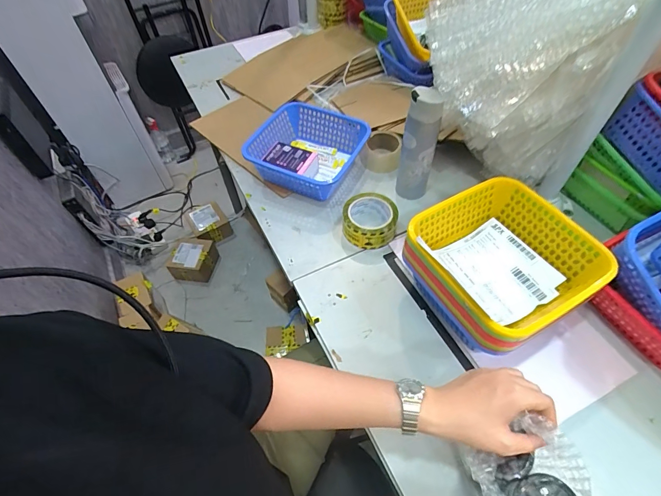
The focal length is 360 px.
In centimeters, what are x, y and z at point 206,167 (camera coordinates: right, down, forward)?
(-70.0, -45.5, 201.7)

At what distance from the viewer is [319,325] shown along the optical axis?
23.77 inches

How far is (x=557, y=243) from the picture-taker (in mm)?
557

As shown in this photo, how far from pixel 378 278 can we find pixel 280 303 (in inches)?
31.00

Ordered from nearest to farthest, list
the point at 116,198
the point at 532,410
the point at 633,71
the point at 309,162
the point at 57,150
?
1. the point at 532,410
2. the point at 633,71
3. the point at 309,162
4. the point at 57,150
5. the point at 116,198

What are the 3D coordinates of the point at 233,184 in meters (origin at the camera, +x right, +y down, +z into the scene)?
(-0.417, -0.274, 1.537)

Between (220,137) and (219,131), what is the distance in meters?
0.019

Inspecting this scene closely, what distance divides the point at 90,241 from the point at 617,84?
156.3 centimetres

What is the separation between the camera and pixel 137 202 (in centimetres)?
179.5

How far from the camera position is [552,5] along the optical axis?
463mm

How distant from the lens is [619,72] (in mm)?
511

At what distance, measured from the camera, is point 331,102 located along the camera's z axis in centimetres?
95.6

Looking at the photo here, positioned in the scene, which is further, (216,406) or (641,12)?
(641,12)

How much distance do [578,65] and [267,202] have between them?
0.574m

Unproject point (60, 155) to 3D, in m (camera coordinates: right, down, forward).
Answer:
(-1.038, -0.356, 1.377)

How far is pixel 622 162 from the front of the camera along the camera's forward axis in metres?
0.627

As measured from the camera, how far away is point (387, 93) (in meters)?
0.983

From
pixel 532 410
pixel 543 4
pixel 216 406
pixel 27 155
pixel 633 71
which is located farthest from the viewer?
pixel 27 155

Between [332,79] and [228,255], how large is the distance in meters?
0.929

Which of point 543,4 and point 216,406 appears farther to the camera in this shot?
point 543,4

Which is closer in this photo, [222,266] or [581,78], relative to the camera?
[581,78]

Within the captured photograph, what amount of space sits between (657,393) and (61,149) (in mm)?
1829

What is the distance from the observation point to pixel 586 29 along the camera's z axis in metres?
0.477
